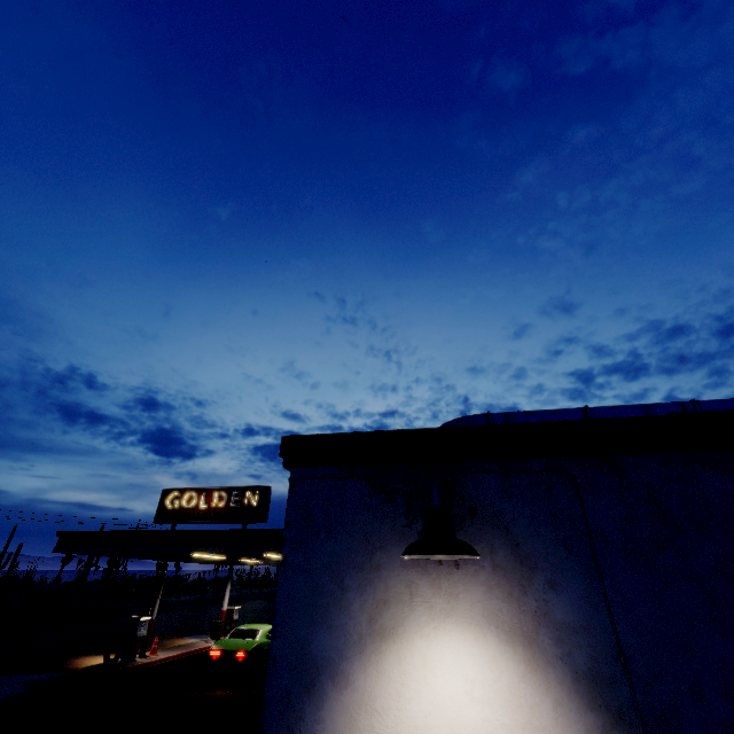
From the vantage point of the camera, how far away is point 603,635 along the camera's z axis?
7.29ft

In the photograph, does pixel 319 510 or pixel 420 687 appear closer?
pixel 420 687

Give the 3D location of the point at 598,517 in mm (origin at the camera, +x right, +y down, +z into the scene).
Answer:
(1593, 1039, 2529)

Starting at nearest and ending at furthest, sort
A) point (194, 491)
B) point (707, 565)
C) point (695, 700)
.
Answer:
1. point (695, 700)
2. point (707, 565)
3. point (194, 491)

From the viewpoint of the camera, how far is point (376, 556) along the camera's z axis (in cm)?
267

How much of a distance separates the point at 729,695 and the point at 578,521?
104 cm

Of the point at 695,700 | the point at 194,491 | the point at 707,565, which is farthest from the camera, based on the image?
the point at 194,491

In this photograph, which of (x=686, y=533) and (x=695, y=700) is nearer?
(x=695, y=700)

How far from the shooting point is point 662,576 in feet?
7.57

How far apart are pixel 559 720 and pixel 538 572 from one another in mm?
732

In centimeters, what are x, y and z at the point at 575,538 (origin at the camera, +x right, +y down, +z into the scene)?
(142, 117, 250)

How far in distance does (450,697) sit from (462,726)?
0.45ft

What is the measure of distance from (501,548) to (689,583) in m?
1.10

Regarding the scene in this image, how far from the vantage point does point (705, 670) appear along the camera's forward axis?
2.07m

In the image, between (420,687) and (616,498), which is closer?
(420,687)

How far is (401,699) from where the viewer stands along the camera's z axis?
2250 mm

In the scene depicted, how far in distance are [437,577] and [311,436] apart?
143 centimetres

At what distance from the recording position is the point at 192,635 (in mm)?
22859

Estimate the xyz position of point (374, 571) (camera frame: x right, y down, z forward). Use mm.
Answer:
(53, 1462, 2621)

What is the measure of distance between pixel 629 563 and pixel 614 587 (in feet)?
0.61

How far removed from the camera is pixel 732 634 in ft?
6.95

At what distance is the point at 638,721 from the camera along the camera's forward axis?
79.1 inches

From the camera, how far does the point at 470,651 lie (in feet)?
7.55
